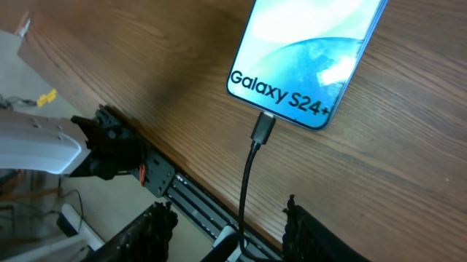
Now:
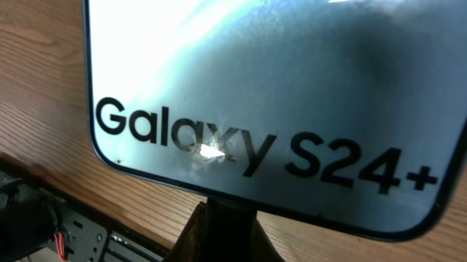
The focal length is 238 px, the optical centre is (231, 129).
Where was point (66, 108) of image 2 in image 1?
[162, 82]
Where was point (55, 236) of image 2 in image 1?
[140, 167]
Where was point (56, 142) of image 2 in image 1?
[151, 104]
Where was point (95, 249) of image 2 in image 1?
[164, 182]
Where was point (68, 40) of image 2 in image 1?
[174, 36]
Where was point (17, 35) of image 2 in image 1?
[142, 29]
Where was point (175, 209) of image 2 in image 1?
[224, 166]
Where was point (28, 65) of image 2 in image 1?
[144, 50]
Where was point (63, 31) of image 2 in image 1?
[172, 29]
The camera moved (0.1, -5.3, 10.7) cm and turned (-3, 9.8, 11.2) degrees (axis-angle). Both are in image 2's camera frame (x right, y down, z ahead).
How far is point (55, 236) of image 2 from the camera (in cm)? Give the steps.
Same point in image 1: (140, 167)
Lens distortion: small
Without the rotation = (140, 167) rotated by (3, -9.8, -11.2) degrees = (100, 179)
Shift in y = 179 - 236 = -57 px
Pixels from centre = 179 - 129 = 50 px
Depth = (focal length * move down - pixels from centre * move ahead) / shift = (238 * (-5.3) - 50 * 10.7) / (-57) = (-1261.4 - 535) / (-57) = -1796.4 / (-57) = 31.5 cm
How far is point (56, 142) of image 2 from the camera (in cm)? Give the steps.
Same point in image 1: (151, 104)
Lens distortion: small
Without the rotation = (151, 104) rotated by (3, -9.8, -11.2) degrees = (97, 111)
Shift in x = 97 - 56 = 41 px
Pixels from centre = 97 - 231 = -134 px
Depth = (focal length * move right - pixels from centre * move ahead) / shift = (238 * 0.1 - (-134) * 10.7) / 41 = (23.8 - (-1433.8)) / 41 = 1457.6 / 41 = 35.6 cm
